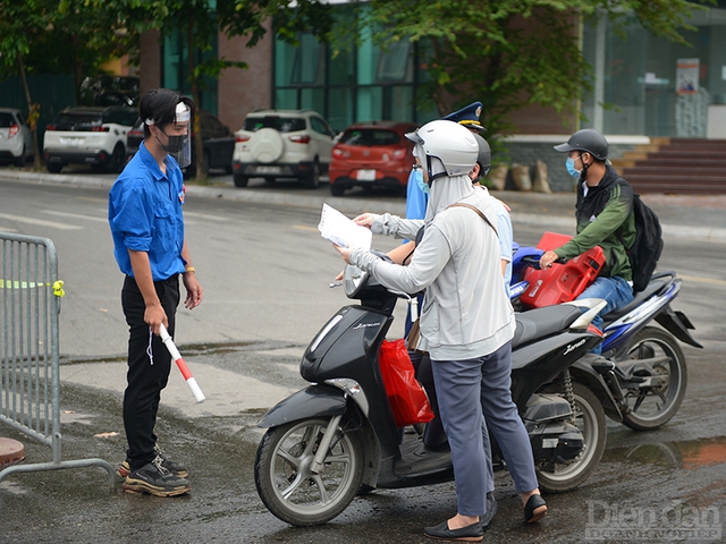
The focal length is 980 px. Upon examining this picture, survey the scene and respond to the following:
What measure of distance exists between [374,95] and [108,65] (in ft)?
79.4

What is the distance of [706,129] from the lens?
2527 centimetres

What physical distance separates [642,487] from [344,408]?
5.92 ft

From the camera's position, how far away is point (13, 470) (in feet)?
15.6

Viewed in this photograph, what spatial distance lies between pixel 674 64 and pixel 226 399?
70.2 feet

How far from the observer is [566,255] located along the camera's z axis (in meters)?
5.62

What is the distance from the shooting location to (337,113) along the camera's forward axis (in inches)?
1171

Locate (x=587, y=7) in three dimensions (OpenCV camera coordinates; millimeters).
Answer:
(4319, -5107, 18953)

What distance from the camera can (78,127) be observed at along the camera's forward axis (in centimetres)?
2622

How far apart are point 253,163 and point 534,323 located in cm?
1841

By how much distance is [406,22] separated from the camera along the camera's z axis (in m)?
19.5

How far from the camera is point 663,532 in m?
4.51

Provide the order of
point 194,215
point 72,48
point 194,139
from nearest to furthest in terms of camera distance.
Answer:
1. point 194,215
2. point 194,139
3. point 72,48

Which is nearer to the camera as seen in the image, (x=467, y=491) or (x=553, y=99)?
(x=467, y=491)

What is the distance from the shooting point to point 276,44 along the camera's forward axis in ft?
102

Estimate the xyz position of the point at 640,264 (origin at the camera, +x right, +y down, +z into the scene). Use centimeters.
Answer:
(169, -4, 597)

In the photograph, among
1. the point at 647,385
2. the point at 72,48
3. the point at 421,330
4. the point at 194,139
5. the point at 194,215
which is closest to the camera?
the point at 421,330

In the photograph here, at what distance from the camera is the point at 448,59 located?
23047 millimetres

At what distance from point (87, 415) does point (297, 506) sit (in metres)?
2.25

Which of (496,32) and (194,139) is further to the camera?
(194,139)

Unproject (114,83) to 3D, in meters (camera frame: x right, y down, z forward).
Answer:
(-9.38, -7.11, 37.03)

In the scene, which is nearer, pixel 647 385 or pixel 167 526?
pixel 167 526

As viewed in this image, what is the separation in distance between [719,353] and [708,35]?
19.9 metres
